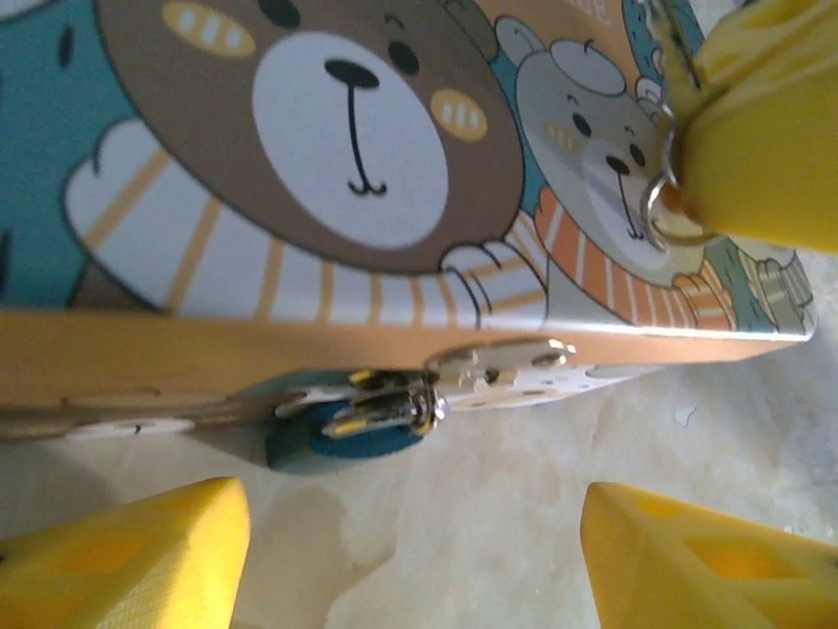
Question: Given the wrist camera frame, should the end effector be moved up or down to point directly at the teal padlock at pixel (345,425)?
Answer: Up in the wrist-cam view.

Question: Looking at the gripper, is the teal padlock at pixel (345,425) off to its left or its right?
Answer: Hmm, left.

